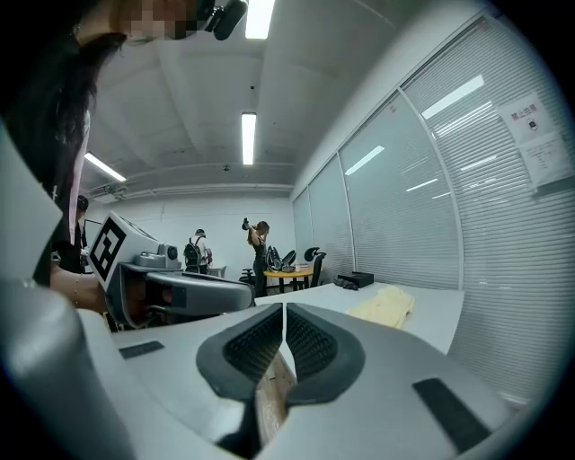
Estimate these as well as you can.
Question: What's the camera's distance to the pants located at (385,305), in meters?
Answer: Approximately 0.564 meters.

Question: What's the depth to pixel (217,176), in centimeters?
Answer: Approximately 332.7 centimeters.

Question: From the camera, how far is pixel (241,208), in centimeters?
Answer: Approximately 351.2 centimeters.

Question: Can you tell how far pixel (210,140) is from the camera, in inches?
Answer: Approximately 101.0 inches.

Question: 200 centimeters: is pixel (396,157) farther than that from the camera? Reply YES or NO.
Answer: NO.

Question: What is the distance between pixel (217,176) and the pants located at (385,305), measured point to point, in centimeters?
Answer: Approximately 415.4 centimeters.

